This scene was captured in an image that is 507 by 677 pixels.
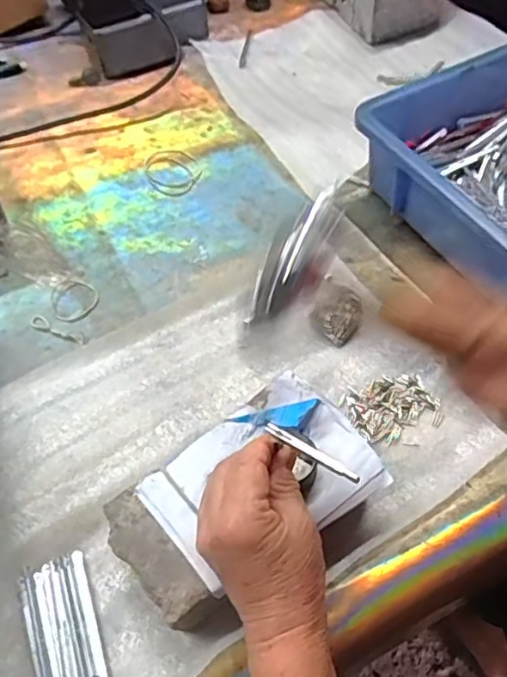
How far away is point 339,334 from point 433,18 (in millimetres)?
473

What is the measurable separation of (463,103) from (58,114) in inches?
16.00

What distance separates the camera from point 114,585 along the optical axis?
1.238 feet

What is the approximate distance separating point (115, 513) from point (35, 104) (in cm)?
48.6

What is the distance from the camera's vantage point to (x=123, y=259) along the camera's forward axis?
558mm

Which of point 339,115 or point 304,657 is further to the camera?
point 339,115

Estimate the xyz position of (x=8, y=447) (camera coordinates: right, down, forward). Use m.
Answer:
(-0.167, 0.079, 0.431)

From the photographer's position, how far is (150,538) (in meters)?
0.359

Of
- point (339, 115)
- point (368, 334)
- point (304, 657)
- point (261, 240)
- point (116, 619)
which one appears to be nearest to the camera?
point (304, 657)

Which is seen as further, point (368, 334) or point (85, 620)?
point (368, 334)

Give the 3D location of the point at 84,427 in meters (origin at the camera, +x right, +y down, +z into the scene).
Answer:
(-0.118, 0.067, 0.439)

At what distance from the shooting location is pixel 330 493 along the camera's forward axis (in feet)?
1.204

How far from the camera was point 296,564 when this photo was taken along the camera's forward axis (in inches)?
11.53

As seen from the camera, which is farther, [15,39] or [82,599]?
[15,39]

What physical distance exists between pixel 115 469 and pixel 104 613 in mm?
97

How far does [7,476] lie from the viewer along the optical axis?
1.370ft

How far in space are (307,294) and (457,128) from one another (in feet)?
0.840

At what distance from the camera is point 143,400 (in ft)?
1.485

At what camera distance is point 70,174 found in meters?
0.627

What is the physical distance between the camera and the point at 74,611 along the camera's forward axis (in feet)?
1.205

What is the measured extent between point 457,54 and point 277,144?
283 millimetres

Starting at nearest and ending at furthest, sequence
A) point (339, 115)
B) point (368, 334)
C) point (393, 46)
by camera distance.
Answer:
point (368, 334)
point (339, 115)
point (393, 46)

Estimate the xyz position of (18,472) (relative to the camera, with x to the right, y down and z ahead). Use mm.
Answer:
(-157, 94, 417)
